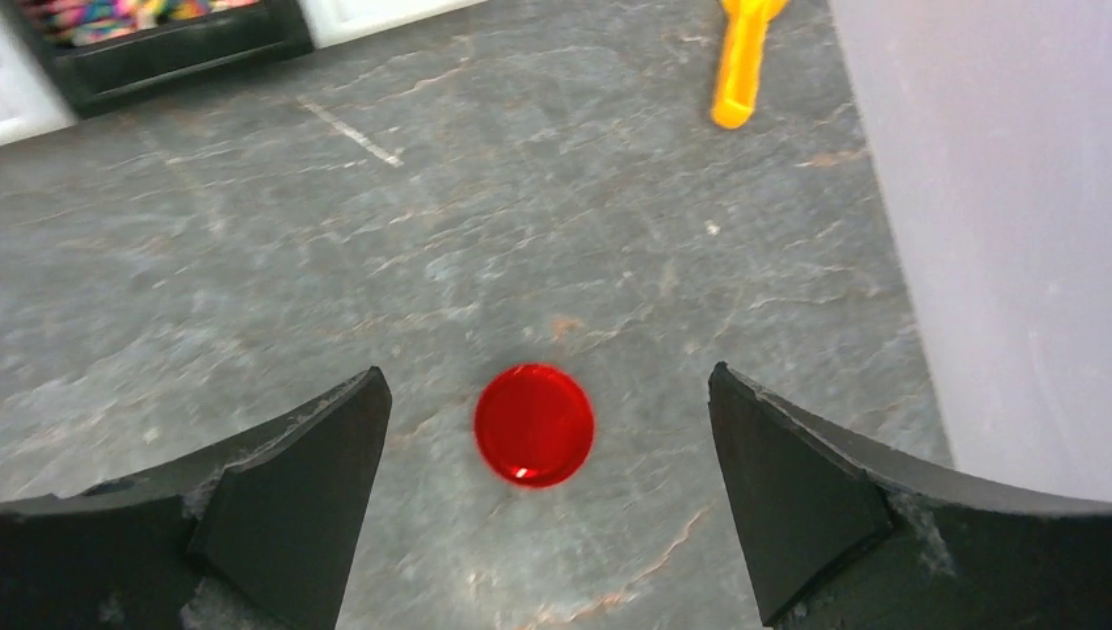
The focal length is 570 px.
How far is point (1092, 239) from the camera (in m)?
0.326
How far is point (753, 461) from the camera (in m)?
0.118
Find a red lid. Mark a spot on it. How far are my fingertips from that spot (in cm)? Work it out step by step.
Where the fingertips would meet: pixel (547, 381), depth ≈ 15.0 cm
Red lid: pixel (534, 419), depth ≈ 30.2 cm
Ahead = object depth - fingertip depth = 30.2 - 15.0 = 15.2 cm
Right of the fingertips ≈ -0.8 cm
Down from the fingertips ≈ 3.8 cm
Straight-line distance = sqrt(ahead^2 + right^2 + down^2) = sqrt(15.2^2 + (-0.8)^2 + 3.8^2) = 15.7 cm
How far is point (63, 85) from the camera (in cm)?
25.9
